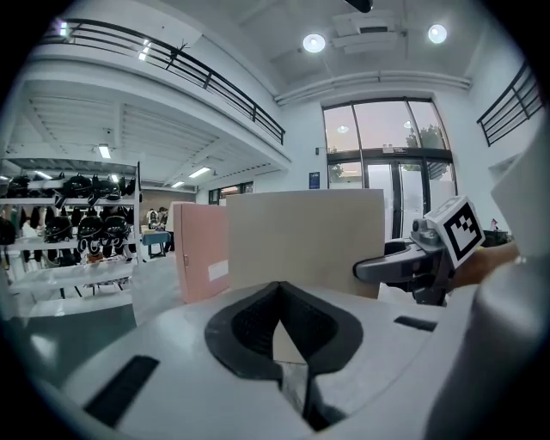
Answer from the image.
Point (343, 167) is how far from the camera (feet)?
roughly 10.5 ft
Can you tell how far point (232, 167) is from the camera (feet)?
roughly 14.0 ft
What's the depth to point (312, 138) (feet)?
roughly 11.1 ft
Need the closer of point (278, 110) and point (318, 149) to the camera.
point (318, 149)
Please tell me the depth of point (322, 186) as seen from the camera. Give it in feet.
roughly 10.7 ft
Looking at this photo, what's the depth of point (325, 186) (feet)?
roughly 10.6 ft
Find the distance between point (232, 167) and point (318, 149). Give it in feet.
roughly 9.4 ft
